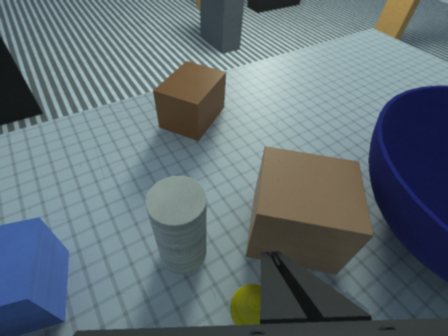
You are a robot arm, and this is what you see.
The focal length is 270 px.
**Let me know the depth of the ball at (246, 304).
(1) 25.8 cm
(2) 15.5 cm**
(2)

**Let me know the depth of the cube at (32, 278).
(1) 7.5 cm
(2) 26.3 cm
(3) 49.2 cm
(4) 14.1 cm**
(4)

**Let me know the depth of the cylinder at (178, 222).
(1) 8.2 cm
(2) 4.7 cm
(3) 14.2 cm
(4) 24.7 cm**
(3)

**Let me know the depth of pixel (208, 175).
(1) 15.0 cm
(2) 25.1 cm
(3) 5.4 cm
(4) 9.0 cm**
(2)

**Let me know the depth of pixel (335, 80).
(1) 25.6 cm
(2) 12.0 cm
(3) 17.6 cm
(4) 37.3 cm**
(4)

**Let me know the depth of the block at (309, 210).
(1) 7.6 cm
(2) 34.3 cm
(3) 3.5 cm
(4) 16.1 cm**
(4)

